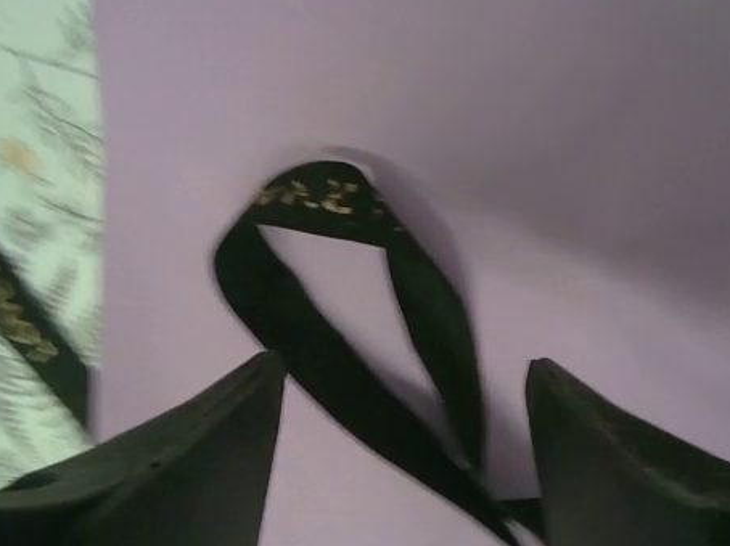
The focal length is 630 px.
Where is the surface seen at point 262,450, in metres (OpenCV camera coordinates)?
(-0.021, 0.037, 0.132)

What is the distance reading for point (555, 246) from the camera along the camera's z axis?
0.567 feet

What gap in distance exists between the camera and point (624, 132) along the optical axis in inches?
6.07

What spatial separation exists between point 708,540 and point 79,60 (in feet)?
0.817

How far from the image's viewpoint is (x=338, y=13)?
0.551 feet

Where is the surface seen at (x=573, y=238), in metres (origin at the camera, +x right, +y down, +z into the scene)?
(0.057, -0.009, 0.170)

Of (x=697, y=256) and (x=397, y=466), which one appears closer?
(x=697, y=256)

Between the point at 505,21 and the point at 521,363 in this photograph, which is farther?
the point at 521,363

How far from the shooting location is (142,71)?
191mm

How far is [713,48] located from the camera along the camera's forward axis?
0.140 meters

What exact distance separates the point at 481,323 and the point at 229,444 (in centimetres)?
10.0

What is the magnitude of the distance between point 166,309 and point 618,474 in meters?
0.172

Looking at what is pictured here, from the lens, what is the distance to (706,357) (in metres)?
0.171

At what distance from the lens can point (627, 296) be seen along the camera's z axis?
17.1 centimetres

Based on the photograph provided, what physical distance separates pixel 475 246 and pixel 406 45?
0.058m

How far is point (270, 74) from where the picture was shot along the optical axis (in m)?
0.179

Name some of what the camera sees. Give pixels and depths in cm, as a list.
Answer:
- paper (616, 146): 15.6 cm

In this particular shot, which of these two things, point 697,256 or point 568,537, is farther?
point 697,256
